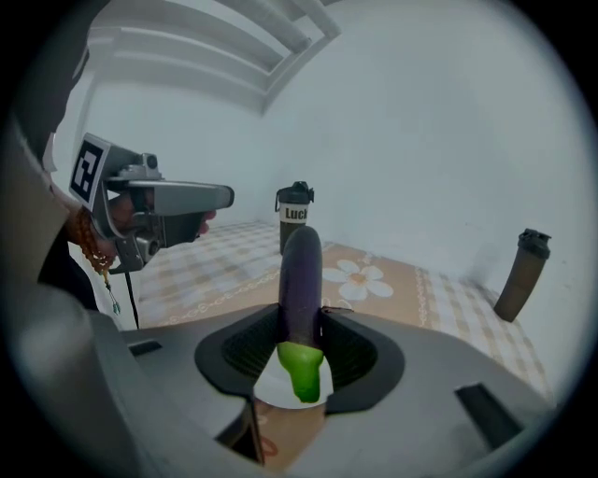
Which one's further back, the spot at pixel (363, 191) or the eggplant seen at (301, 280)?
spot at pixel (363, 191)
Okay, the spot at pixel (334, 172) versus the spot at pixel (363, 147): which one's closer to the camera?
spot at pixel (363, 147)
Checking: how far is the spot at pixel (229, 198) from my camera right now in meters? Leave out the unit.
0.138
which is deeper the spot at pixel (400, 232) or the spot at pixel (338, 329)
spot at pixel (400, 232)
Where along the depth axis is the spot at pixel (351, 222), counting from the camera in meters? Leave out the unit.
0.518
